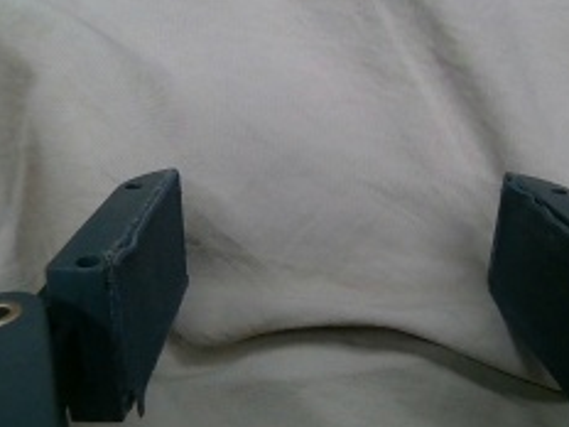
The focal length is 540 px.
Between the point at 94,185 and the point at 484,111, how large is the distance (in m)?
0.09

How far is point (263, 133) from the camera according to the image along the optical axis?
116 millimetres

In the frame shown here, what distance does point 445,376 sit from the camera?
3.76 inches

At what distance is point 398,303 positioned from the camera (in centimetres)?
10.0

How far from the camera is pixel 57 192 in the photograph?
10.9 cm

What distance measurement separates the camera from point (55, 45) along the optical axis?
0.424ft

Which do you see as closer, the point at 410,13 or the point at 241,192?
the point at 241,192

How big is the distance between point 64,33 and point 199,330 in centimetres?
8.4

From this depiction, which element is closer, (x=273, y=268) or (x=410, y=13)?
(x=273, y=268)

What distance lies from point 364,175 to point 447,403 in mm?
47

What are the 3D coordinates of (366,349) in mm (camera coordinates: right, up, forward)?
(15, -25, 98)

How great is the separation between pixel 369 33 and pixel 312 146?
0.04 m

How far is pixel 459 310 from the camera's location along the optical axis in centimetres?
9.9

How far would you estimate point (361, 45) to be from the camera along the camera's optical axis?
0.13 meters

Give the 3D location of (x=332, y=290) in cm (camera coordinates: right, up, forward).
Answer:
(0.9, -1.4, 10.1)

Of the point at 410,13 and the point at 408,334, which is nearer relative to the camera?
the point at 408,334

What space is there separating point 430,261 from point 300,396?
0.04 meters

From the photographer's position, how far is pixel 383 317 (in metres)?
0.10

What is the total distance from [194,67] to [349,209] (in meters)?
0.05

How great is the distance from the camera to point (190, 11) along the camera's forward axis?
13.7 centimetres

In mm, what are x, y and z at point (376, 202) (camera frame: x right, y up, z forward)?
(19, 2, 109)
